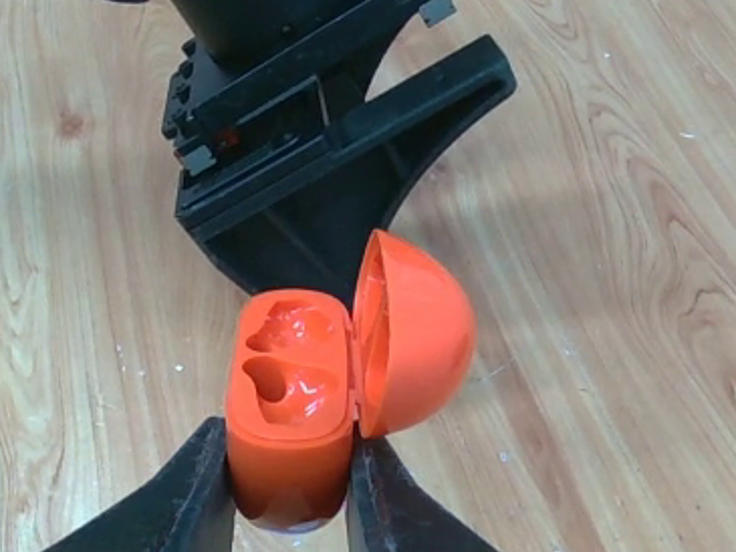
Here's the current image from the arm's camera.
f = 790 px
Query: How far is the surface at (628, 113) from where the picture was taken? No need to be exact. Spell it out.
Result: sixteen inches
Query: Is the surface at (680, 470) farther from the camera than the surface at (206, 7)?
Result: yep
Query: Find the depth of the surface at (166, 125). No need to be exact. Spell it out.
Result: ten inches
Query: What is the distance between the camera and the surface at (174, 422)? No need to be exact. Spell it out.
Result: twelve inches
